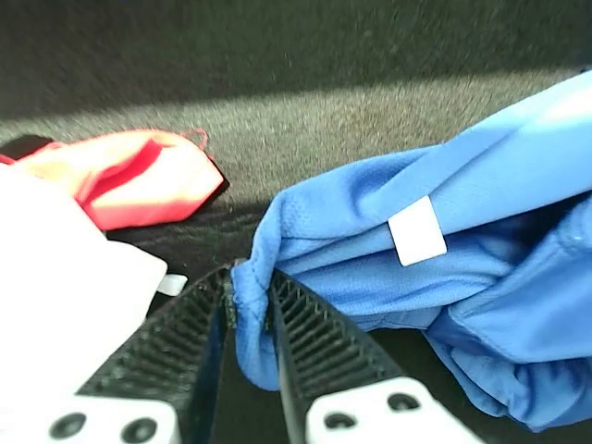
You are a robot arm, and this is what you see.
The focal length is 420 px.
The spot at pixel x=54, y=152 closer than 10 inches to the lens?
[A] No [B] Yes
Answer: [B]
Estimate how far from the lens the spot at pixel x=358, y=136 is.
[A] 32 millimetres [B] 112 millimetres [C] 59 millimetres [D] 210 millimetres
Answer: [D]
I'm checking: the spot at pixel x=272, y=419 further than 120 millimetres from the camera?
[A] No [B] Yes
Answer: [B]
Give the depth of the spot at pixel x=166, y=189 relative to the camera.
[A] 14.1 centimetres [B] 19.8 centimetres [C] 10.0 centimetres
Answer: [B]
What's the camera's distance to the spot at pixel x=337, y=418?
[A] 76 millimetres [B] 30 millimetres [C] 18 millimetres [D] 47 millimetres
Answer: [A]
